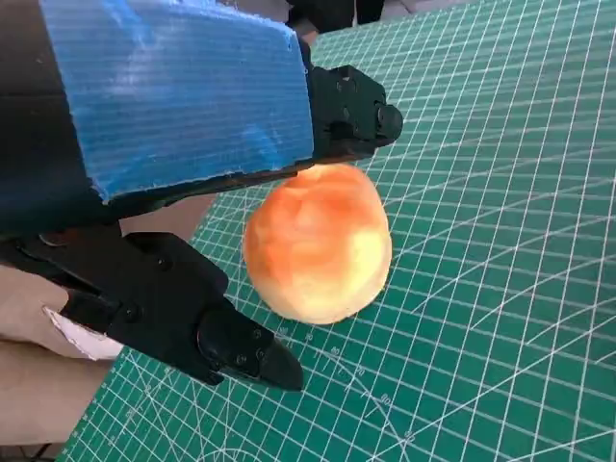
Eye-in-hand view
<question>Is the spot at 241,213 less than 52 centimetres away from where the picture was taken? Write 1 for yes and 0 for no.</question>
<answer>1</answer>
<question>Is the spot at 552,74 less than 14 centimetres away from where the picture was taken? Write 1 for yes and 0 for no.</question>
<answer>0</answer>
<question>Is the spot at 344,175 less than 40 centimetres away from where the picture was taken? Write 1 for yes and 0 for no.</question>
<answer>1</answer>
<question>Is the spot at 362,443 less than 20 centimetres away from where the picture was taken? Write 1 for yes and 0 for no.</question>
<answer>1</answer>
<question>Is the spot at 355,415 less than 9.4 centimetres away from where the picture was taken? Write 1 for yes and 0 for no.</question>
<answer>0</answer>
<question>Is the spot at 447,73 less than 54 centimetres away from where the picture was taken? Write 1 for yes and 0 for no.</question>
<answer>1</answer>
